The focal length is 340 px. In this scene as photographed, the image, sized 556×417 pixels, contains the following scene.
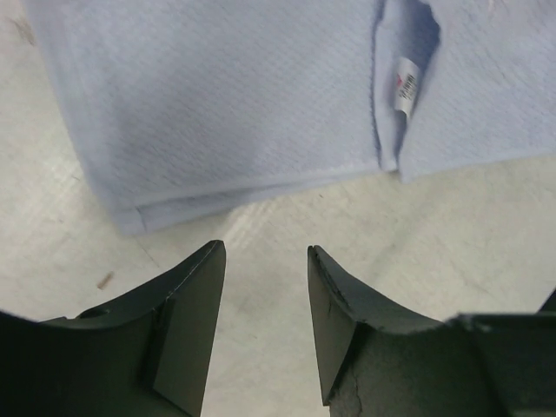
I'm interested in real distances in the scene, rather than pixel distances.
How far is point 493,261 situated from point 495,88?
0.468 ft

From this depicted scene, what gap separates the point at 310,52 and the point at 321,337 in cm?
16.0

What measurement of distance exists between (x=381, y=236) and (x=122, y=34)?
0.20 metres

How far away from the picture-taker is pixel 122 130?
0.577 ft

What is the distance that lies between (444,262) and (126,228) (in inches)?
9.32

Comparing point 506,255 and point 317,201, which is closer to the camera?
point 317,201

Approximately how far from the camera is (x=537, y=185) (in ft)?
0.94

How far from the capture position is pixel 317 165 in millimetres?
216

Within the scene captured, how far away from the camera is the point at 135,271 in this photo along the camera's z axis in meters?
0.20

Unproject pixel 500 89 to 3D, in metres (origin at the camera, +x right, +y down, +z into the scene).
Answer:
(0.166, -0.091, 0.250)

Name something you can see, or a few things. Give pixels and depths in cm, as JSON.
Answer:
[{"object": "small white tag", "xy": [405, 84], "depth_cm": 22.0}]

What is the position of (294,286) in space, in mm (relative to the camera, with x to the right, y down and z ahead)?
(13, 50, 233)

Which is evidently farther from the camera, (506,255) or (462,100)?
(506,255)

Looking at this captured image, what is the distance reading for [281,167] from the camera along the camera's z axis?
20.9 centimetres

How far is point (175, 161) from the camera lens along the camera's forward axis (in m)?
0.19

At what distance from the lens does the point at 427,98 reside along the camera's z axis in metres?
0.23

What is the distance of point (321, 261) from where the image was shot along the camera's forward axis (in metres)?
0.12

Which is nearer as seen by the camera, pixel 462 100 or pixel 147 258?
pixel 147 258
